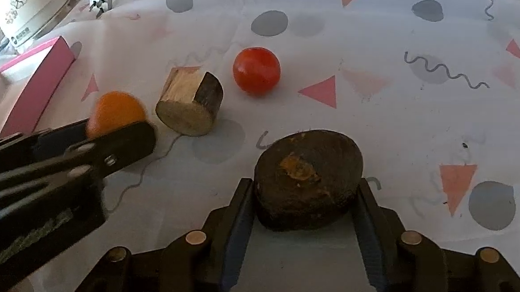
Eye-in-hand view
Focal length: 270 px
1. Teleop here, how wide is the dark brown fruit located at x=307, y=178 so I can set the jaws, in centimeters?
The true width of the dark brown fruit located at x=307, y=178 is 4.3cm.
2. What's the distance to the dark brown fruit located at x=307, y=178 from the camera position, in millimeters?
Relative to the camera, the dark brown fruit located at x=307, y=178 sits at a depth of 103mm.
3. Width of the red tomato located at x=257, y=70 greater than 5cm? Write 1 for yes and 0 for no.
0
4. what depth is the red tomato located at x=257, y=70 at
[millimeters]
In this image, the depth of the red tomato located at x=257, y=70 is roughly 158mm.
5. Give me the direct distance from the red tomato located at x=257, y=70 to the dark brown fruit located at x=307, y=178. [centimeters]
From the red tomato located at x=257, y=70 to the dark brown fruit located at x=307, y=178 it is 7.9cm.
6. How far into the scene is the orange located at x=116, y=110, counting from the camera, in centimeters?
Seen from the camera, the orange located at x=116, y=110 lies at a depth of 12.5cm.
